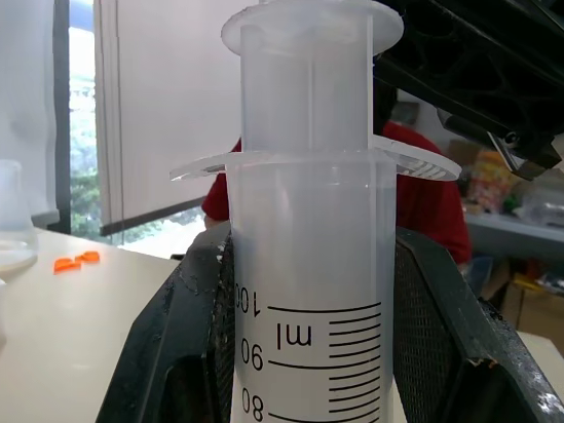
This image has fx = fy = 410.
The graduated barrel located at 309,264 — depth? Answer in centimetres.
7.6
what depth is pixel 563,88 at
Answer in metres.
0.095
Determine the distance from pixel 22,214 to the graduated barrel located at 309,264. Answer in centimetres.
61.3
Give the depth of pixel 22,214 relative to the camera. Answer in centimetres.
56.0
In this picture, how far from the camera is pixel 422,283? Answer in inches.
2.8
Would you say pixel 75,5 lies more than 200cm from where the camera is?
No
